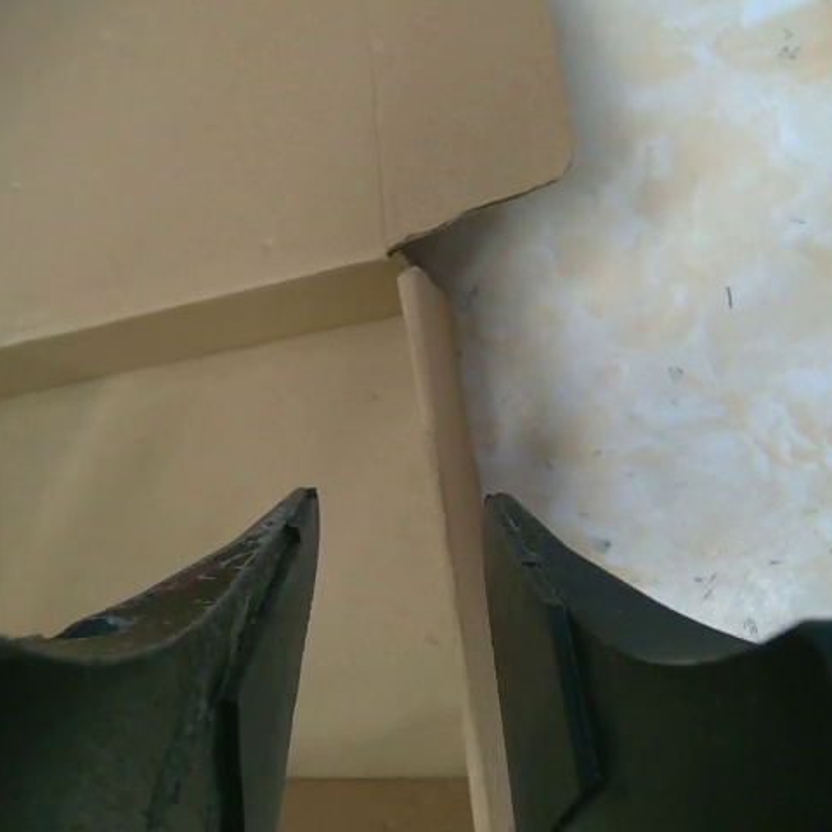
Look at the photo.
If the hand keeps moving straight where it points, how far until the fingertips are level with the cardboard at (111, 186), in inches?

5.5 inches along the approach axis.

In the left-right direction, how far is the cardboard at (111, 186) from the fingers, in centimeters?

10.3 centimeters to the left, approximately.

